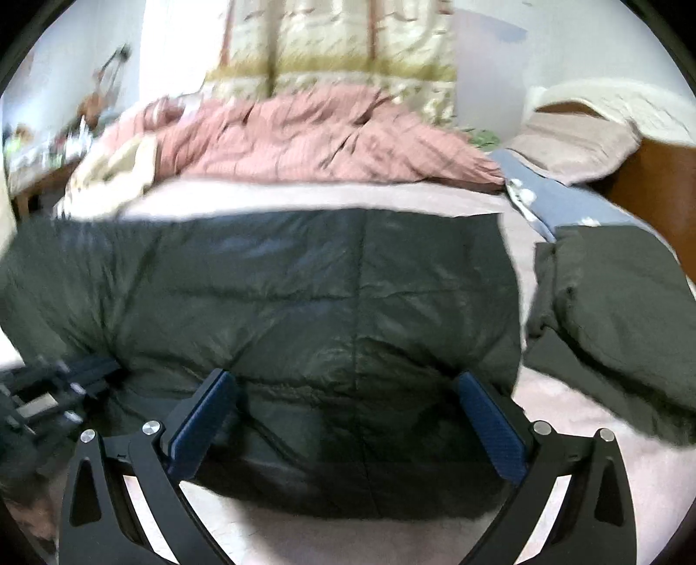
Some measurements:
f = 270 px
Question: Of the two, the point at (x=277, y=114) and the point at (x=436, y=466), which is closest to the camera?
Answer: the point at (x=436, y=466)

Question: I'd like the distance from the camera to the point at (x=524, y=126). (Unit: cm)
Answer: about 75.8 cm

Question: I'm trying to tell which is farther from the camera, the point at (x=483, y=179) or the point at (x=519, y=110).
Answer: the point at (x=519, y=110)

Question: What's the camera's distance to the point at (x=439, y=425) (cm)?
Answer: about 9.4 cm

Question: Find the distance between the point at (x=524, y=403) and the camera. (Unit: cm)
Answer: about 14.9 cm

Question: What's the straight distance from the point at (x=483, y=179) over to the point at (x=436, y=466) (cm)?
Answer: about 56.1 cm

